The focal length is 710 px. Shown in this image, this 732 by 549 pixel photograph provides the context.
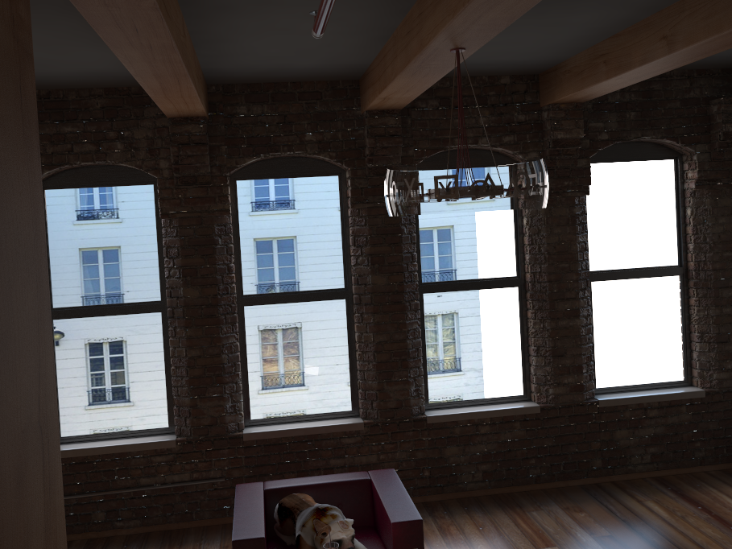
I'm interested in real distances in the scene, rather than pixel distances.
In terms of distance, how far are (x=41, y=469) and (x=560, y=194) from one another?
17.7 ft

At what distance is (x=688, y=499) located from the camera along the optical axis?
5662mm

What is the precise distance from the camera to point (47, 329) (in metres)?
1.01

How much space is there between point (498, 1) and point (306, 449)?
3.96m

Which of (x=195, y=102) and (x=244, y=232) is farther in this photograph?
(x=244, y=232)

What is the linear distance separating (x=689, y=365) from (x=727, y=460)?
85 centimetres

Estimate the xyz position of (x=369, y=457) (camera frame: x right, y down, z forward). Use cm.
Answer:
(2, 146, 578)

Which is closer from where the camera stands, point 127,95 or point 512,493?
point 127,95

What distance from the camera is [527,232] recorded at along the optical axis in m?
5.93

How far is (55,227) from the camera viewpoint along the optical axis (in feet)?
17.9

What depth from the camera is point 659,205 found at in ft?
20.4

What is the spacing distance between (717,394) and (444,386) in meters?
2.35

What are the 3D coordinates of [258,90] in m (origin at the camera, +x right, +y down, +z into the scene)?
(-0.83, -1.41, 5.39)

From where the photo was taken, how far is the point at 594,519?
539 centimetres

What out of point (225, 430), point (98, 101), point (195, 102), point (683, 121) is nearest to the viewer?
point (195, 102)

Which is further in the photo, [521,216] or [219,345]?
[521,216]

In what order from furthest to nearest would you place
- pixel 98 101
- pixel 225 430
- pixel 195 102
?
pixel 225 430
pixel 98 101
pixel 195 102

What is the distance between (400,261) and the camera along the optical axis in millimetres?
5707

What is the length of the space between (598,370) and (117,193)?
4.25 meters

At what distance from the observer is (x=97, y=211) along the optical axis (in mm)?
5501

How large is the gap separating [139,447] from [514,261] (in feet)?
11.0

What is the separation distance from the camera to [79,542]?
17.8 feet

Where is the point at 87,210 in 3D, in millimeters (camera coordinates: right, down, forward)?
(-2172, -499, 5491)
